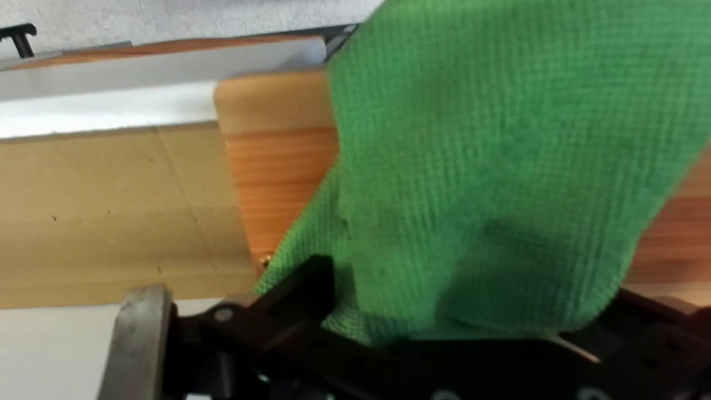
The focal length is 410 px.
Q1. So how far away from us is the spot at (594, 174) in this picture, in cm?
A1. 9.4cm from the camera.

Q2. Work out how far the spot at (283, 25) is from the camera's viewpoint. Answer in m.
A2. It's about 0.620m away.

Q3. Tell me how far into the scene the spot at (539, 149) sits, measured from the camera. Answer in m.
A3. Maybe 0.098m.

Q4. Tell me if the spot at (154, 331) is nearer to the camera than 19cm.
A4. yes

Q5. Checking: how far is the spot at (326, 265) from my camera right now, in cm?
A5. The camera is 13.0cm from the spot at (326, 265).

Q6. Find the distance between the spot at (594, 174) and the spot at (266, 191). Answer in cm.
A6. Around 9.7cm, point to point.

